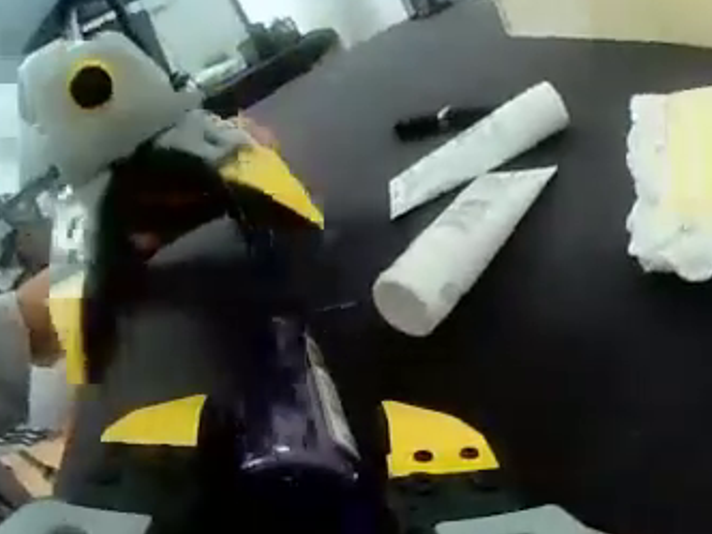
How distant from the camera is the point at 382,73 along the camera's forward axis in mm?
512

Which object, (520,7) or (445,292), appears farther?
(520,7)

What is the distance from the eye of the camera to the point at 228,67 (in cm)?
139.5

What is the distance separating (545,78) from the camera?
0.962ft

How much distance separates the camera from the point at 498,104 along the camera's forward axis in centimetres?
29.6

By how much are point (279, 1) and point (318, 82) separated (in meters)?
1.29

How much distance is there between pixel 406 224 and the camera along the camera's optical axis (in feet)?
0.77

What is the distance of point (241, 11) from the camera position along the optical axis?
2.23m

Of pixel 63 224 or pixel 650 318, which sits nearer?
pixel 650 318

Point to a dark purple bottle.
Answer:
(282, 410)

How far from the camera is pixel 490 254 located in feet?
0.57

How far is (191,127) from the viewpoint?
0.694 ft

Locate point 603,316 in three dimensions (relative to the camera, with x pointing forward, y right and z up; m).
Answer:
(0.133, 0.081, -0.019)

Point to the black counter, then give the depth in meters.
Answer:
(629,389), 0.109 meters

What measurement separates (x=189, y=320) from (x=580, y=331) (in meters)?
0.21

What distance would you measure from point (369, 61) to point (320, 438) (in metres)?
0.61

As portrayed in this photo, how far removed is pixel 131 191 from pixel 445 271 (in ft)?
0.56

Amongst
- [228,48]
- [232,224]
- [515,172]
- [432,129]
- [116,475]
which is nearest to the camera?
[116,475]

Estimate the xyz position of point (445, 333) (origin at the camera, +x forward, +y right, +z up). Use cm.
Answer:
(16.4, 3.3, -2.5)
